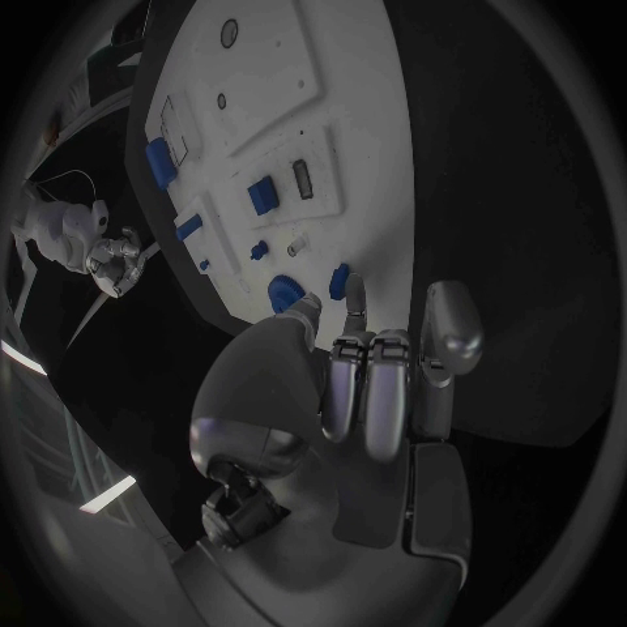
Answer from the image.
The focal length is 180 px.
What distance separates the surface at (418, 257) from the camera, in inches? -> 4.8
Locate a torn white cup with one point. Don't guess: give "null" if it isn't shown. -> null
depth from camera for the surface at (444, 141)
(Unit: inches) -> 2.7
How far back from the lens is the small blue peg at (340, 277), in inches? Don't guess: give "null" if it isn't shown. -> 5.8
